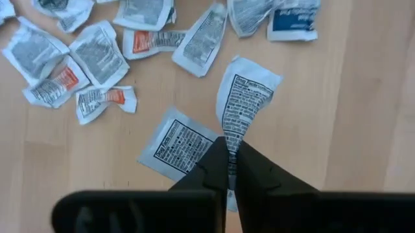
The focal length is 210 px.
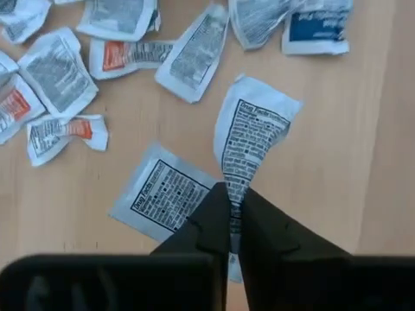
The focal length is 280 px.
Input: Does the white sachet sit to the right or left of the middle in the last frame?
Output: left
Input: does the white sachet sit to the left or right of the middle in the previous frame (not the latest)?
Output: left
